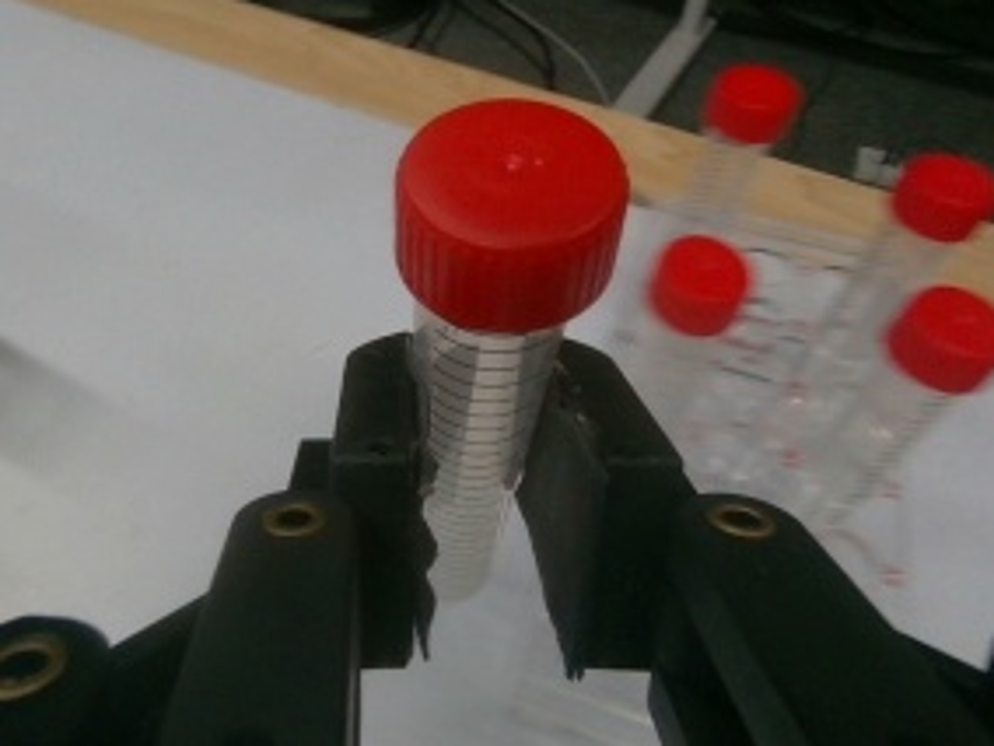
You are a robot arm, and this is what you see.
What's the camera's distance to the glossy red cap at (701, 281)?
Looking through the camera, the glossy red cap at (701, 281) is about 15.7cm away.

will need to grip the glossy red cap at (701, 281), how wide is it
The glossy red cap at (701, 281) is roughly 1.7cm across.

